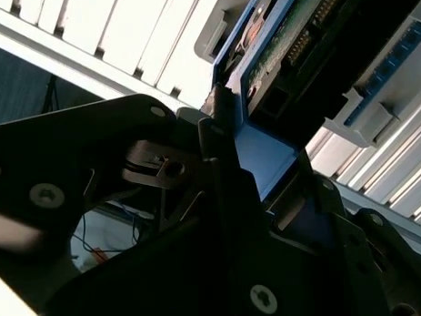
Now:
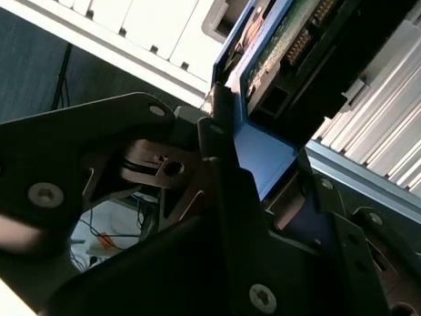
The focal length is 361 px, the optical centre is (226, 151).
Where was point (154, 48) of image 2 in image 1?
[138, 72]
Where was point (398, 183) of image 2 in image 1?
out of view
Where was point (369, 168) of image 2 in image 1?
[392, 208]
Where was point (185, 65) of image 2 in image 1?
[175, 91]
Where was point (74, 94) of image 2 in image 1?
[65, 104]
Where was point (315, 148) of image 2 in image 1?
hidden
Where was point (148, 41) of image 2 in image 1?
[130, 63]
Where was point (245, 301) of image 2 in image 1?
on the gripper
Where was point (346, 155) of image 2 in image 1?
[366, 194]
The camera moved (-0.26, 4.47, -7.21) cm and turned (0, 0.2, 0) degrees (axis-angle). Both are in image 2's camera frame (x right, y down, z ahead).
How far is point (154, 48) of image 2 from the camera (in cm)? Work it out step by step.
Match in image 1: (138, 72)
Lens distortion: small
Without the rotation = (138, 72) rotated by (0, -0.2, 0) degrees = (137, 72)
Shift in y = 72 − 48 = 24 px
Pixels from centre = 72 − 151 = -79 px
Depth = (focal length × move down − pixels from centre × move ahead) / shift = (361 × 4.47 − (-79) × (-7.21)) / 24 = (1613.67 − 569.59) / 24 = 1044.08 / 24 = 43.5 cm
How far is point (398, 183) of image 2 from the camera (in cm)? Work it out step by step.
Match in image 1: out of view, so can't triangulate
Depth by eye ≈ 51.0 cm
